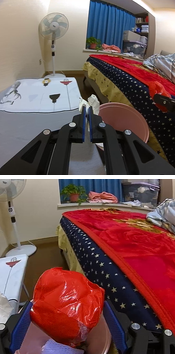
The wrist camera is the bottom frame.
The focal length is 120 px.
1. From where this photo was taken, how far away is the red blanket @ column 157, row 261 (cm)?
25.0 cm.
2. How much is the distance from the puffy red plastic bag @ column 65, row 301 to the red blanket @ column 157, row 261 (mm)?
239 mm.
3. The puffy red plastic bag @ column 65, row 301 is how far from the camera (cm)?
9.9 cm.
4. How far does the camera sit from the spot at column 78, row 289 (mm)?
112 mm.
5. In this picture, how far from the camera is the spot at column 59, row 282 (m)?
0.112 m.
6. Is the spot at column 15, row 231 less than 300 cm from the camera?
Yes.
